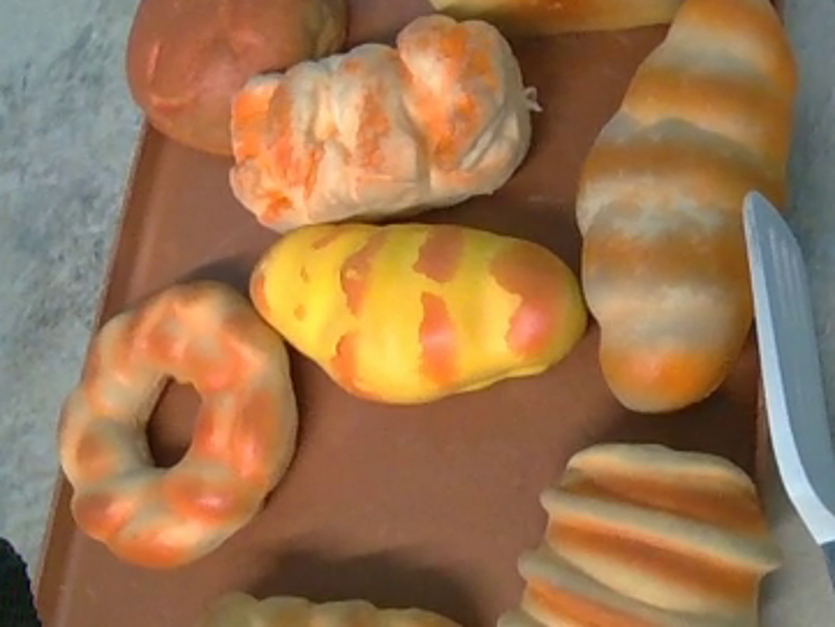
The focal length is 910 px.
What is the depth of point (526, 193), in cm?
31.7
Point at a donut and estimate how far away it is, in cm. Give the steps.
Position in the image: (202, 336)
Endpoints: (76, 522), (269, 329)
Span in the image = √((269 - 76)² + (522 - 329)²) = 273 px
Actual span ≈ 10.2 cm
Distance from the camera = focal length · actual span / span in the image = 910 · 10.2 / 273 = 34.0 cm
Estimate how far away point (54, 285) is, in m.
0.42
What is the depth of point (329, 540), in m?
0.31
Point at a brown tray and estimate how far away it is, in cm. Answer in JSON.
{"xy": [405, 505], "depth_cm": 30.3}
